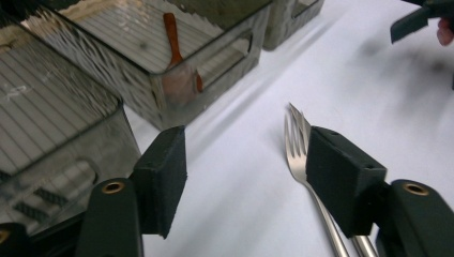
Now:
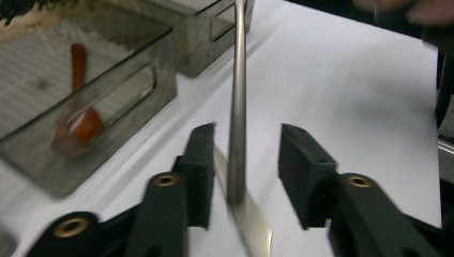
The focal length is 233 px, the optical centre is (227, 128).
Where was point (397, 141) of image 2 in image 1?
out of view
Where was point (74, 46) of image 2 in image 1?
[166, 15]
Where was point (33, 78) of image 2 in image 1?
[135, 40]
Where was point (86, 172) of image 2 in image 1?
[191, 117]
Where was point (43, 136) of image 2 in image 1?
[182, 75]
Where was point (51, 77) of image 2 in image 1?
[149, 40]
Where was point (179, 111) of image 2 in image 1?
[261, 78]
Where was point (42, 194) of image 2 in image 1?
[156, 130]
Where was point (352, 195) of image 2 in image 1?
on the gripper
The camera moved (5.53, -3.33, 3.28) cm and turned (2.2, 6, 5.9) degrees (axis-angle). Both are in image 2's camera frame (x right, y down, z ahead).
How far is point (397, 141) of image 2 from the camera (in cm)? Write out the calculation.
Same point in image 1: out of view, so can't triangulate
Depth by eye ≈ 23.7 cm
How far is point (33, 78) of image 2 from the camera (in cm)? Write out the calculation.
Same point in image 1: (135, 40)
Lens distortion: small
With the camera's turn undone = (135, 40) rotated by (-2.2, -6, -5.9) degrees = (98, 57)
Shift in x = 98 − 33 = 65 px
Pixels from centre = 98 − 227 = -129 px
Depth = (focal length × move right − pixels from centre × move ahead) / shift = (233 × 5.53 − (-129) × 3.28) / 65 = (1288.49 − (-423.12)) / 65 = 1711.61 / 65 = 26.3 cm
